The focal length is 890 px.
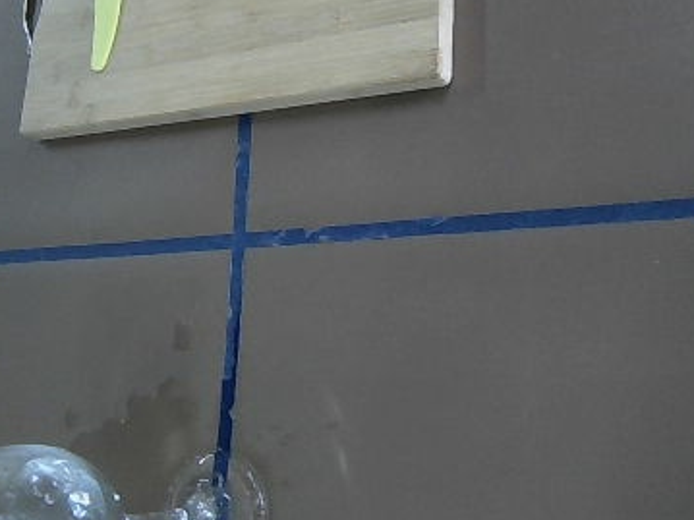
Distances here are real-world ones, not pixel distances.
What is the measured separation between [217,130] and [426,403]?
0.747 feet

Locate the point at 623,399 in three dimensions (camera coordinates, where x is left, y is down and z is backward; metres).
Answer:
(-0.132, 0.066, -0.433)

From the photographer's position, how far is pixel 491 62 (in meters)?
0.496

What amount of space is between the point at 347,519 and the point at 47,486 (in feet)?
0.549

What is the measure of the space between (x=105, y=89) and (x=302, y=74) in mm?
160

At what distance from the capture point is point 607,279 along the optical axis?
446 mm

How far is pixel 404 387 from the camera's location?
0.487 meters

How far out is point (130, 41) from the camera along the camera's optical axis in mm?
609

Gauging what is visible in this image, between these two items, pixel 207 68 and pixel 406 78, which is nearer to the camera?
pixel 406 78

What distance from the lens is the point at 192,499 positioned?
53.7 centimetres

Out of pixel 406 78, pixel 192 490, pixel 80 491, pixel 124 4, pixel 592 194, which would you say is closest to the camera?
pixel 80 491

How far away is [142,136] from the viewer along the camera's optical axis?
61.1 cm

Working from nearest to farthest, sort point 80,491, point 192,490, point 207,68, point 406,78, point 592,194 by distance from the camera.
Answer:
point 80,491 → point 592,194 → point 406,78 → point 192,490 → point 207,68

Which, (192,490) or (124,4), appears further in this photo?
(124,4)

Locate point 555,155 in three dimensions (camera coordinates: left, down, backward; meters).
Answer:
(-0.110, -0.055, -0.470)

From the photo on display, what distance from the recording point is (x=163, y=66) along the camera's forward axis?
1.938ft

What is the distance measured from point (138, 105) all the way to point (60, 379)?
19.1cm

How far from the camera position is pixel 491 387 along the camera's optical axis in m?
0.465

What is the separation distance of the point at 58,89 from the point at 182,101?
11.5 centimetres

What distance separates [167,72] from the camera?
1.931ft

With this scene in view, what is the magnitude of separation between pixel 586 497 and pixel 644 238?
12.8 cm

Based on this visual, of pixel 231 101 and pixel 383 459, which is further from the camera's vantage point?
pixel 231 101

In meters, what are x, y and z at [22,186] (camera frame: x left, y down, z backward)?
(0.239, -0.054, -0.658)
